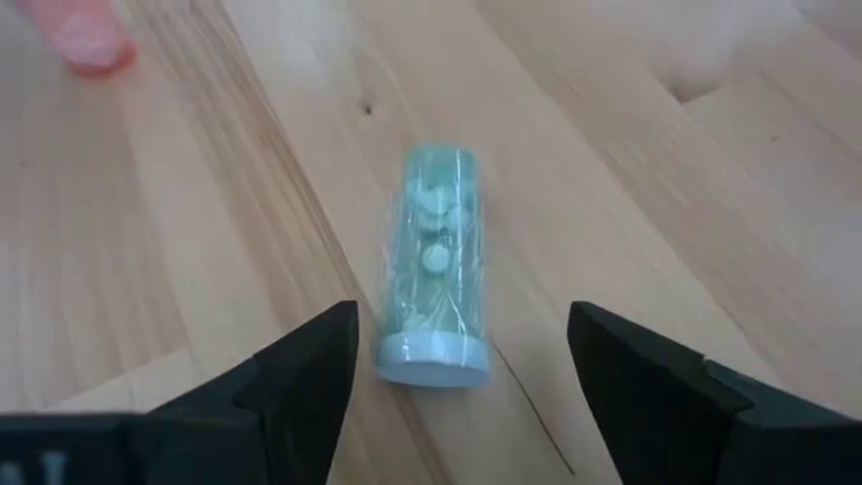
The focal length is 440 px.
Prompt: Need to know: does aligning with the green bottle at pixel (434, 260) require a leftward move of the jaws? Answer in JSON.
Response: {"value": true}

